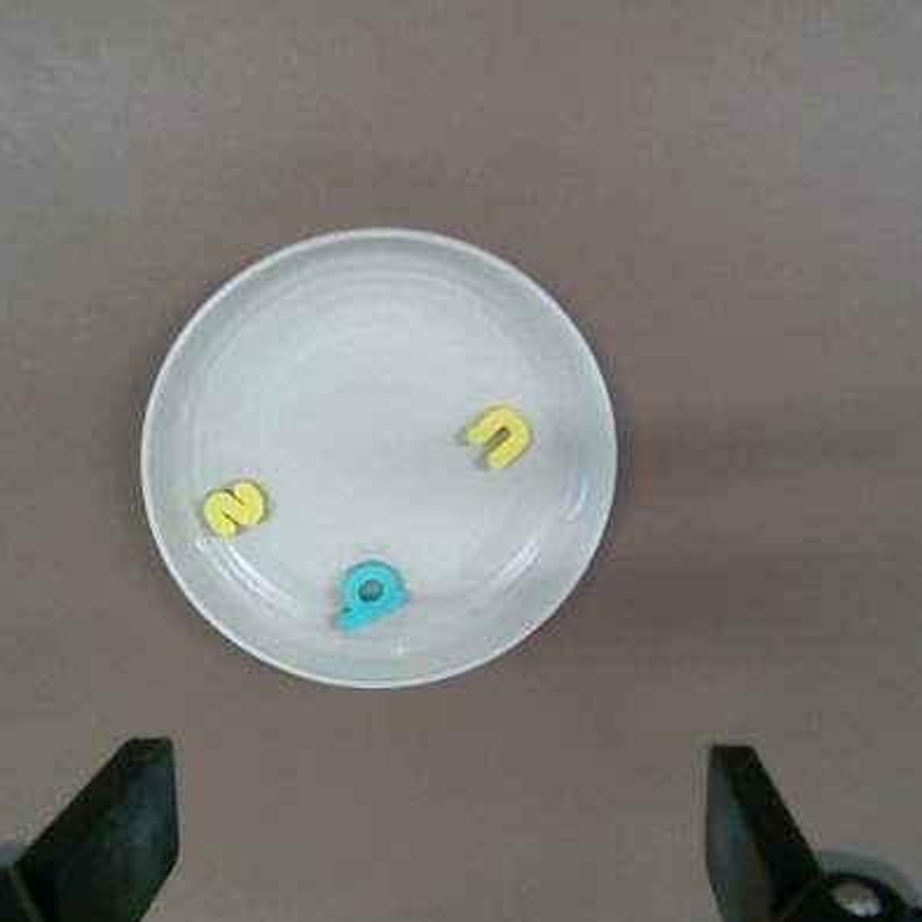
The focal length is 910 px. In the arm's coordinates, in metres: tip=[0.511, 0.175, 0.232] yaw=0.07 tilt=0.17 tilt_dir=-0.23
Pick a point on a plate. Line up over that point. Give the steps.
Plate: pixel (380, 452)
Spot straight below the gripper: (392, 481)
Error right in the image ≈ -0.005 m
Error up in the image ≈ 0.013 m
Image right, in the arm's axes = (cos(yaw), sin(yaw)) = (cos(0.07), sin(0.07)) = (0.998, 0.070)
Image up, in the arm's axes = (-sin(yaw), cos(yaw)) = (-0.070, 0.998)
Move = error right × image right + error up × image up = -0.005 × (0.998, 0.070) + 0.013 × (-0.070, 0.998) = (-0.006, 0.013) m
Target = tip + move = (0.511, 0.175) + (-0.006, 0.013) = (0.505, 0.188) m
Distance to move = √((-0.006)² + 0.013²) = 0.014 m
Already lined up (within 0.02 m)? 0.014 < 0.02, so yes
